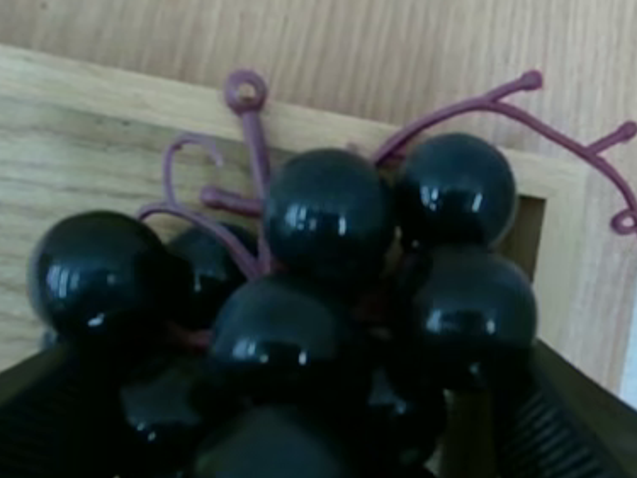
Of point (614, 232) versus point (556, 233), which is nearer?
point (556, 233)

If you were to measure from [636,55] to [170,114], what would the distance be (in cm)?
10.4

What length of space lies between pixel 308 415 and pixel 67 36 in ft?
0.30

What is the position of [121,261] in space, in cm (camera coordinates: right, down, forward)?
(-2.8, 0.3, 9.8)

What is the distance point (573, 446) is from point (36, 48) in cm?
12.0

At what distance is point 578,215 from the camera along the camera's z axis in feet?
0.40

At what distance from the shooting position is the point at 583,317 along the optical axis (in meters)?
0.15

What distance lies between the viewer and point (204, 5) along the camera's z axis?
13.4 centimetres

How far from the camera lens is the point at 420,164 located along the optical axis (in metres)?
0.10

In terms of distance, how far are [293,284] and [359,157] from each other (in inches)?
0.82

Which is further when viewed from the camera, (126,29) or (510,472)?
(126,29)

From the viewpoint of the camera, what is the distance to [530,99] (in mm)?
141

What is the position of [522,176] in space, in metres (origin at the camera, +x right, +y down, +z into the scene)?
(0.038, -0.012, 0.119)

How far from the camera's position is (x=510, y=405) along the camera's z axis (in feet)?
0.34

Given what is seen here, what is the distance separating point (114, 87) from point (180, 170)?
22 mm

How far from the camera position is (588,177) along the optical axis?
144 mm

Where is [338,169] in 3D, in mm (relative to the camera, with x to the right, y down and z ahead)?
(3, -10, 93)

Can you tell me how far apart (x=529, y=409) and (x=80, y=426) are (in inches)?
2.61

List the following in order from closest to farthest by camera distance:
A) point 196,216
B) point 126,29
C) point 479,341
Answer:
point 479,341, point 196,216, point 126,29

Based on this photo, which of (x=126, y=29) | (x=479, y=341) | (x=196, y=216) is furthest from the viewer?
(x=126, y=29)

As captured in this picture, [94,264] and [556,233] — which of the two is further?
[556,233]

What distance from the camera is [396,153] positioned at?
0.12 m

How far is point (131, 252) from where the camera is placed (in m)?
0.10
